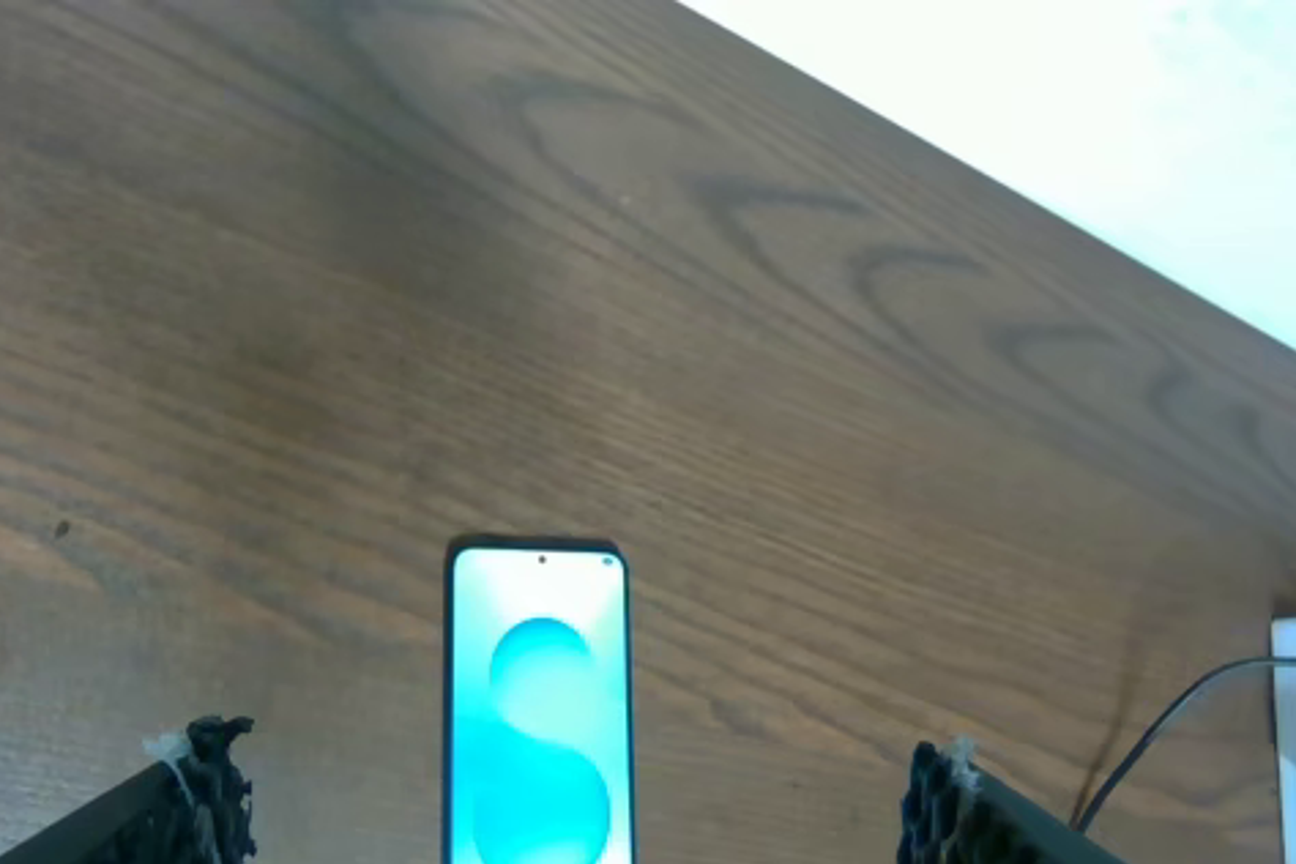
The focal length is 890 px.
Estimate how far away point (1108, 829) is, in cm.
46.5
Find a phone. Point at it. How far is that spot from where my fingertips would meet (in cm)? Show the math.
Where the fingertips would meet: at (573, 807), depth ≈ 9.5 cm
Phone: at (540, 742), depth ≈ 33.6 cm
Forward = object depth - fingertip depth = 33.6 - 9.5 = 24.1 cm
Right of the fingertips ≈ -1.5 cm
Down from the fingertips ≈ 6.1 cm
Total distance = sqrt(forward^2 + right^2 + down^2) = sqrt(24.1^2 + (-1.5)^2 + 6.1^2) = 24.9 cm
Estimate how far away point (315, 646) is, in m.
0.316
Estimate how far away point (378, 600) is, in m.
0.328
